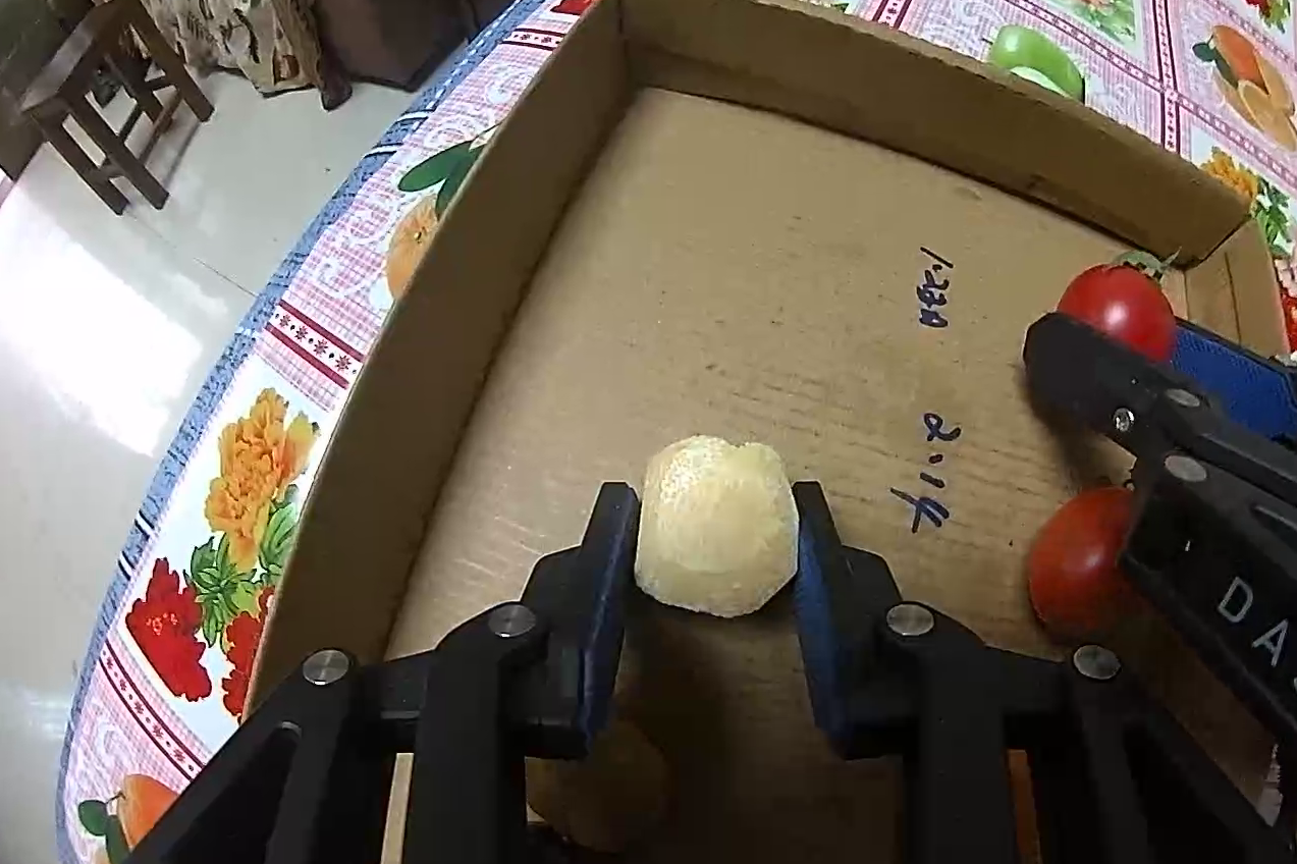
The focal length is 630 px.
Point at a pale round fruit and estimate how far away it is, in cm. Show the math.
Location: (719, 509)
Opposite edges: (640, 519), (797, 534)
Size in the image = √((797 − 640)² + (534 − 519)²) = 158 px
Actual size ≈ 2.8 cm
Distance = focal length × actual size / size in the image = 630 × 2.8 / 158 = 11.2 cm
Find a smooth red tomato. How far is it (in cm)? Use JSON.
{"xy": [1116, 299], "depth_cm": 12.4}
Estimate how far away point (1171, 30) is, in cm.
21.9
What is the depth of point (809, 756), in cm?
10.7
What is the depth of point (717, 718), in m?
0.11
